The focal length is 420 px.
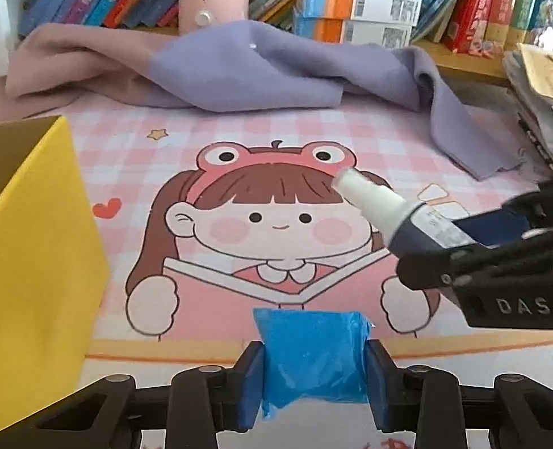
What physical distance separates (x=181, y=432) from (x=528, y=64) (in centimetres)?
47.1

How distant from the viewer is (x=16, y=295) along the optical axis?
0.501 ft

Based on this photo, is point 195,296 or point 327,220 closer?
point 195,296

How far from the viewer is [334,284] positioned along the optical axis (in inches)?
10.76

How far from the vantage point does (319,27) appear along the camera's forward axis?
0.470 metres

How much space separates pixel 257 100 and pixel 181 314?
244mm

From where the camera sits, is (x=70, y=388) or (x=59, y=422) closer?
(x=59, y=422)

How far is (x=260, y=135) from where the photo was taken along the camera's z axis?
0.399 metres

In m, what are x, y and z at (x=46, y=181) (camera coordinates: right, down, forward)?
(-0.108, -0.021, 0.178)

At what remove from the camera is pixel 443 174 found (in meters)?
0.371

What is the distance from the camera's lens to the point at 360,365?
0.133m

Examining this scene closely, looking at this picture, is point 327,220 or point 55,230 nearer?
point 55,230

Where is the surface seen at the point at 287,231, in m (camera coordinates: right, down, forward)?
(0.008, 0.005, 0.307)

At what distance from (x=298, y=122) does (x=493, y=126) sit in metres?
0.240

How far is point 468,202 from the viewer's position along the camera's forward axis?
1.128 feet

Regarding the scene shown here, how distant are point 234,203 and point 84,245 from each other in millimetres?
130

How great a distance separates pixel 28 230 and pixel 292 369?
5.00 inches

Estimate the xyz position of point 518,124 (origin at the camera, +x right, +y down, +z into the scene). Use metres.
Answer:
(0.306, -0.133, 0.469)

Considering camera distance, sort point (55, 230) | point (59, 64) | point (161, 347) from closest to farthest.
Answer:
1. point (55, 230)
2. point (161, 347)
3. point (59, 64)

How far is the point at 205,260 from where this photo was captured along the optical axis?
0.284m

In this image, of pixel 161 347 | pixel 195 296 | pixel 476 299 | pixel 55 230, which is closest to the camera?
pixel 476 299

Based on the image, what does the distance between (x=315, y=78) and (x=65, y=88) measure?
29.4cm

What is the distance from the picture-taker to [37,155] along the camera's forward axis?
6.58 inches
